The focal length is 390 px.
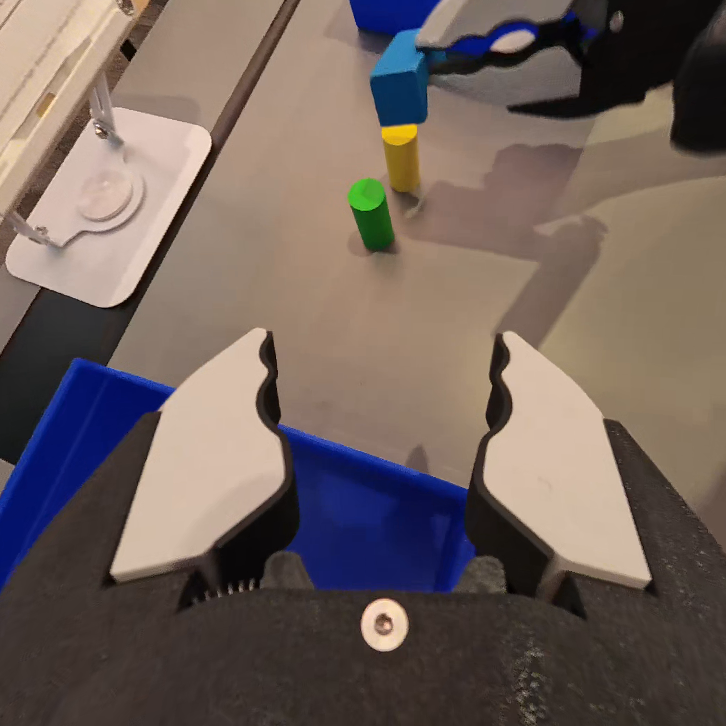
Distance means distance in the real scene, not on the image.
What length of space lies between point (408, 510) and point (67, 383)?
0.839 feet

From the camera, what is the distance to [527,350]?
0.364ft

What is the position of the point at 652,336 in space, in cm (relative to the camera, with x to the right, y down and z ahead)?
(24.0, -2.1, 30.0)

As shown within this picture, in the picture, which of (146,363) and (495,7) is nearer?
(495,7)

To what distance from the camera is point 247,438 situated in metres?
0.08

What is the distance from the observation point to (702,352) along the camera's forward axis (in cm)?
29.0

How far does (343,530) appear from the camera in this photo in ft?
1.02

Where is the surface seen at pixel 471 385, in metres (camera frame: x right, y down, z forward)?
(0.094, 0.019, 0.319)

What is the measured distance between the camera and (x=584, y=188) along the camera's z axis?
0.34 metres

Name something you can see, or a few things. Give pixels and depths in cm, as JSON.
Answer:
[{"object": "green cylinder", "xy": [371, 215], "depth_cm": 31.6}, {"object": "blue bin", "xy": [93, 407], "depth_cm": 29.3}, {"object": "yellow cylinder", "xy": [402, 158], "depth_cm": 33.1}, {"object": "grey worktop", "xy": [476, 367], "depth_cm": 32.2}]

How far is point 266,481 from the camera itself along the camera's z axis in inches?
2.93

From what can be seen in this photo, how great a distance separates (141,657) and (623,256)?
0.39 meters

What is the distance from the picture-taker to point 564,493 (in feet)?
0.23

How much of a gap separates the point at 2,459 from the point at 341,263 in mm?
365

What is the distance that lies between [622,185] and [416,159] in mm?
190

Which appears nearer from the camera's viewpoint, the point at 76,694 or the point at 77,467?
the point at 76,694

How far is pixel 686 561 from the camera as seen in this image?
0.192 feet

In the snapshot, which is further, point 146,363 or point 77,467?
point 146,363
